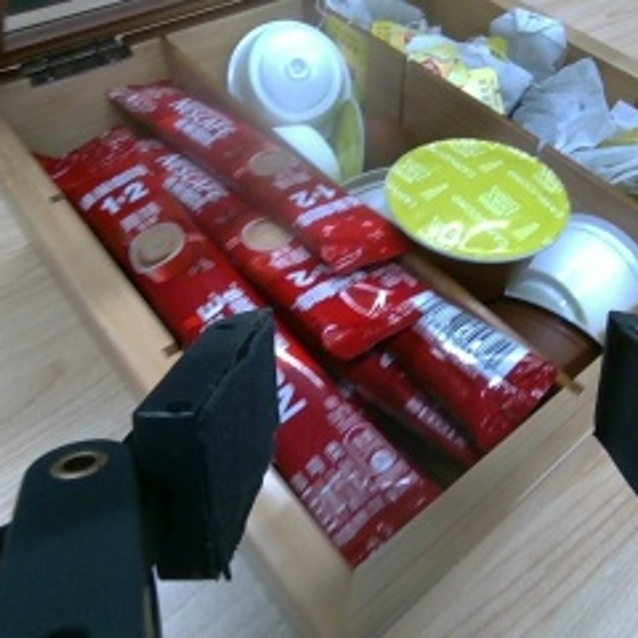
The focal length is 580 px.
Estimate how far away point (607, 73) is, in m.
0.239
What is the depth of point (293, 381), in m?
0.136
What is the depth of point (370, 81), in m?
0.251
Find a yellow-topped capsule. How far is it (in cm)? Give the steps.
Location: (477, 198)
Endpoints: (386, 200), (570, 200)
Apparent size = 570 - 386 = 184 px
Real size ≈ 5.3 cm
Distance from the camera = focal length · real size / apparent size = 580 · 5.3 / 184 = 16.7 cm
